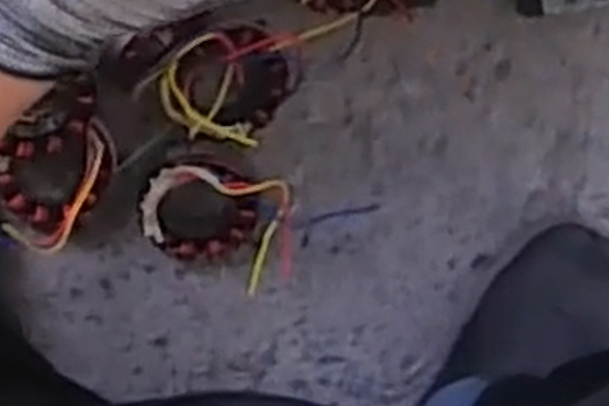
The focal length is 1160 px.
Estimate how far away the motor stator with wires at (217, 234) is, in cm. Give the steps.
Opposite edges: (142, 192), (286, 251)
True span ≈ 10.8 cm
Span in pixels = √((286 − 142)² + (251 − 192)²) = 156 px
Distance from the camera = focal length × true span / span in pixels = 1160 × 10.8 / 156 = 80.3 cm
